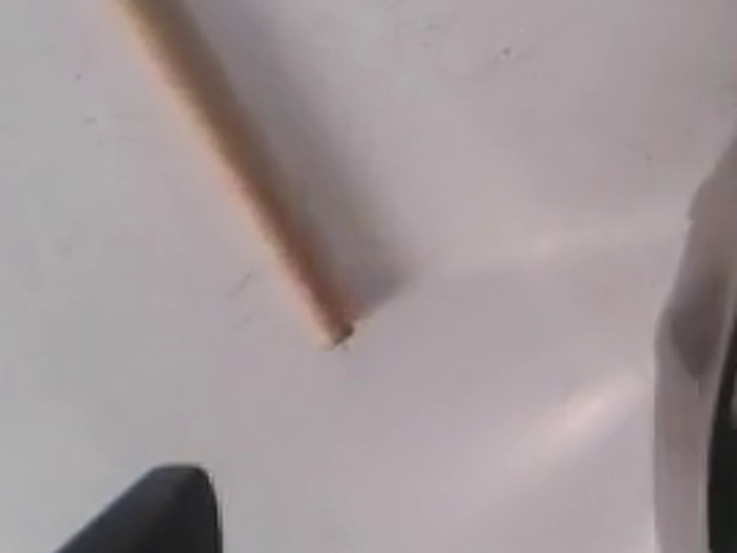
(1) i need the depth for the spot at pixel 460,521
A: 29.8cm
B: 17.2cm
C: 89.7cm
D: 51.7cm
Solution: B
(2) Distance of the spot at pixel 573,430 from the lens?
A: 27.0cm
B: 7.1cm
C: 11.0cm
D: 17.2cm
Solution: D
(3) Using depth, how far is the spot at pixel 312,45 from the spot at pixel 653,232?
A: 4.9cm
B: 8.7cm
Solution: A
(4) how far away is the spot at pixel 653,232 from the camera in this shot
A: 8.4cm
B: 35.2cm
C: 17.2cm
D: 72.1cm
Solution: C
(5) How far off is the spot at pixel 466,70 from whoever took this picture?
A: 16.7cm
B: 30.8cm
C: 105.1cm
D: 56.9cm
Solution: A
(6) What depth would a depth sensor at the camera report for the spot at pixel 369,147?
A: 16.6cm
B: 8.9cm
Solution: A
(7) Tell me how far into the scene the spot at pixel 312,45 sits, measured from the camera.
A: 33.3cm
B: 16.4cm
C: 8.1cm
Solution: B
